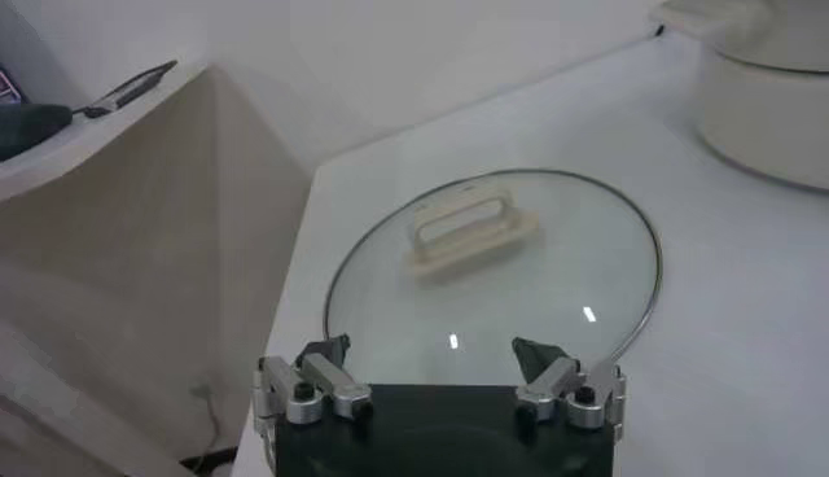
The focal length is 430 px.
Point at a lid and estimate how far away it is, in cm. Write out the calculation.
Position in the image: (516, 254)
Edges: (334, 277), (659, 277)
Size in the image = 659 - 334 = 325 px
Physical size ≈ 28.1 cm
Depth = focal length × physical size / size in the image = 430 × 28.1 / 325 = 37.2 cm
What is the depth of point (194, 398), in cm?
102.9
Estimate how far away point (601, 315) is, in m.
0.29
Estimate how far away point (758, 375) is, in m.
0.23
